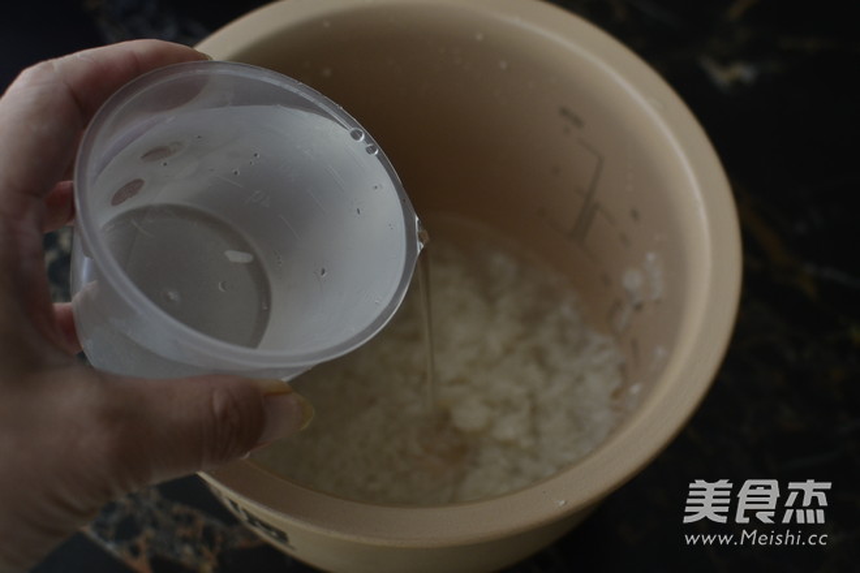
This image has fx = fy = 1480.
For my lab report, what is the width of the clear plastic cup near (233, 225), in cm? Somewhere near 8.9 centimetres.
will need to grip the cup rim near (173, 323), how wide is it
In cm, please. It measures about 8.1 centimetres.
